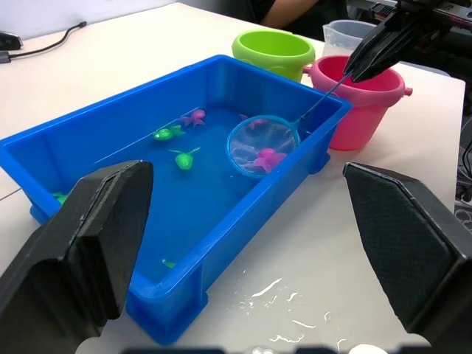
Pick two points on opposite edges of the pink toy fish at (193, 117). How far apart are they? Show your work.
True size ≈ 3.0 cm
Edge pixels: (181, 120), (203, 116)
Size in pixels = sqrt((203 - 181)^2 + (120 - 116)^2) = 22 px
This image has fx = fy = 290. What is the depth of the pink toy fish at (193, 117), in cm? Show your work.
Distance from the camera = focal length * true size / size in pixels = 290 * 3.0 / 22 = 39.5 cm
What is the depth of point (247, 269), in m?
0.244
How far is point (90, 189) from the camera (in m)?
0.068
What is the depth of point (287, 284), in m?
0.239
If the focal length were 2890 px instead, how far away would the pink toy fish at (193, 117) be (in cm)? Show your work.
Distance from the camera = focal length * true size / size in pixels = 2890 * 3.0 / 22 = 394.1 cm
